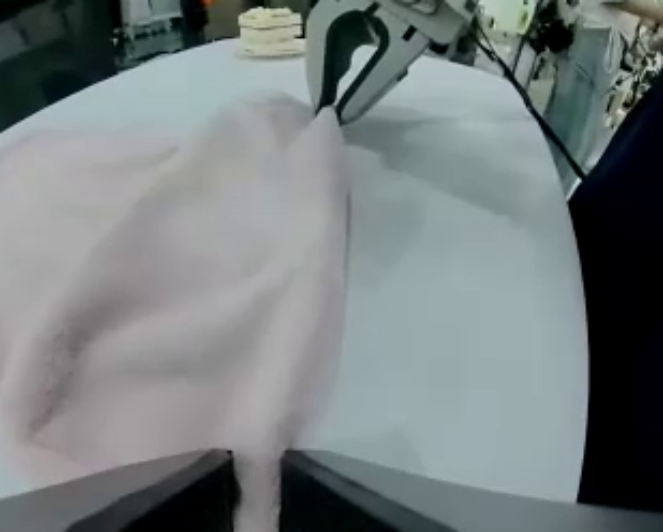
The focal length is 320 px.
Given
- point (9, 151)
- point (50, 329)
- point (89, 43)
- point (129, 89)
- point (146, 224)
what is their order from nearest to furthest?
point (50, 329), point (146, 224), point (9, 151), point (129, 89), point (89, 43)

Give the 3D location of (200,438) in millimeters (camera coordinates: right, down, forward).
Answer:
(-51, 71, 113)

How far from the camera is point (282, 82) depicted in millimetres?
401

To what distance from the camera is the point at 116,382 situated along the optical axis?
110 millimetres

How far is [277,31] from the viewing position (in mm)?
485

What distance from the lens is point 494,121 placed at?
0.365m

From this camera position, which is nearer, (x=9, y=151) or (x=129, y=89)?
(x=9, y=151)

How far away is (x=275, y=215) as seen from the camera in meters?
0.188

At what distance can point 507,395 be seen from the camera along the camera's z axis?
0.134 m

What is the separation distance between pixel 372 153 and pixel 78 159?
268 millimetres

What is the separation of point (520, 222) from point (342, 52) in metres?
0.206

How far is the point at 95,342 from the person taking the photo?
0.118 m

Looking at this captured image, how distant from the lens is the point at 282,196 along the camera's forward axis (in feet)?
0.658

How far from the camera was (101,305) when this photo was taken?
128mm

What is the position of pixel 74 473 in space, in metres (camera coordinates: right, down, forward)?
(-0.103, 0.087, 0.091)

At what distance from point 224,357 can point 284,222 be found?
0.292ft

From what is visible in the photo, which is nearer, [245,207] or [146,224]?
[146,224]

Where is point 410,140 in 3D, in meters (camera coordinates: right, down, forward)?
(0.075, -0.115, 0.295)

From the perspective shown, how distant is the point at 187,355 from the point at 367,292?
0.301ft

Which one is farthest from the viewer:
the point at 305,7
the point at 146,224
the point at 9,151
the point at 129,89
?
the point at 305,7

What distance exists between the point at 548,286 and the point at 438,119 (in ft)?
0.767

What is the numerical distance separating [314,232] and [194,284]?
0.233ft

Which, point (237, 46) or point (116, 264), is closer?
point (116, 264)
